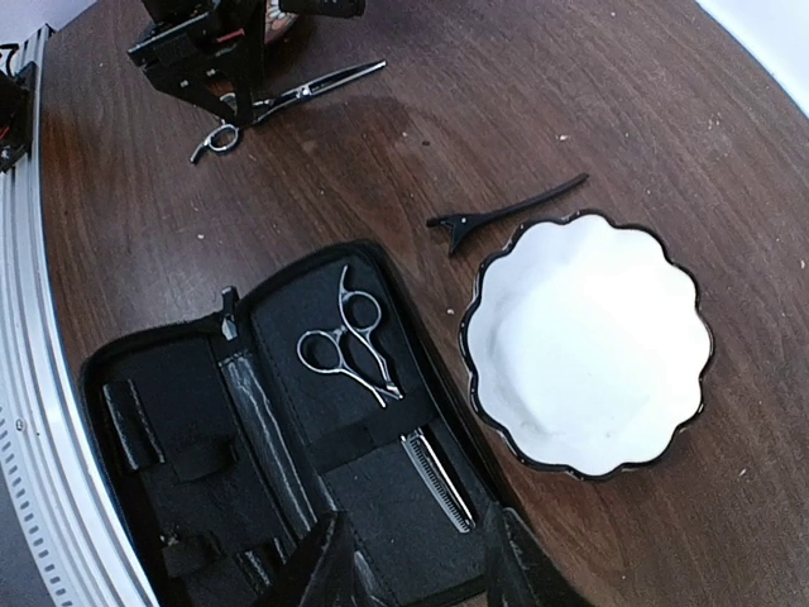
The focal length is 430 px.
left or right: which way must the white bowl at (588, 347) be moved to line up with the gripper? -> Left
Along the gripper's pointing axis, does a displacement of 360 mm bring the fingertips beyond the plane level with the scissors at (360, 334)? Return a boolean. -> True
Measured against the scissors at (360, 334), does the black case at (229, 445) sit left or right in the frame? -> Left
Going by the picture alone, is the scissors at (360, 334) up or down from the black case at (229, 445)? One word. -> Up
The white bowl at (588, 347) doesn't move. Which direction in the frame, up or down, does the black case at (229, 445) have to travel to reach it? -> Up
